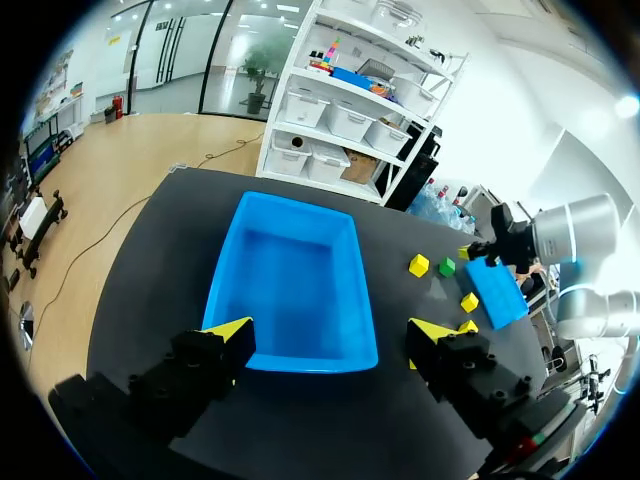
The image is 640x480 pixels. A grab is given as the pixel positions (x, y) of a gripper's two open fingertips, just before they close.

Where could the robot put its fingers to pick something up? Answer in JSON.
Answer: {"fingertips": [[434, 262], [452, 277]]}

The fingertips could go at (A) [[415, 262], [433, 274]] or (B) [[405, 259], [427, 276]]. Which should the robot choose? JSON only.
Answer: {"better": "B", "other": "finger_hits_object"}

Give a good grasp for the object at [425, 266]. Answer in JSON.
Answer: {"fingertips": [[406, 261], [425, 274]]}

